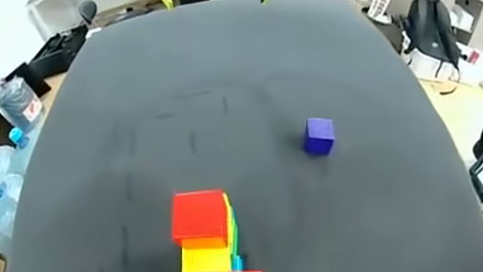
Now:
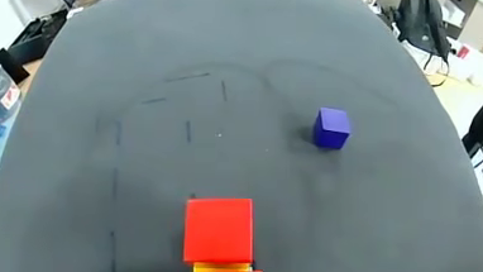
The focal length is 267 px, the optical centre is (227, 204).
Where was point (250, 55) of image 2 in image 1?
[251, 71]
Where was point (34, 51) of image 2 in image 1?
[55, 65]
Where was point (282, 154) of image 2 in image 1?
[276, 162]
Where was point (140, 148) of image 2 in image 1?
[151, 158]
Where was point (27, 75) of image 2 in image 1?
[48, 89]
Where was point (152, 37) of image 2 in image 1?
[163, 57]
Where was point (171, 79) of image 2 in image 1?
[179, 96]
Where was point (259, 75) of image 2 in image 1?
[258, 90]
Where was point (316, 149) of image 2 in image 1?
[306, 156]
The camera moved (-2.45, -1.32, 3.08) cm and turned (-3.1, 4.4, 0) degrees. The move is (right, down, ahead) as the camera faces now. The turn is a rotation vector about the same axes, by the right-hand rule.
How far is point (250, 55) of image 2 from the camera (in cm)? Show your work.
In image 1: (251, 71)
Lens distortion: too large to triangulate
Depth ≈ 33.1 cm
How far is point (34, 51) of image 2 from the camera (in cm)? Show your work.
In image 1: (55, 65)
Lens distortion: too large to triangulate
Depth ≈ 152.2 cm
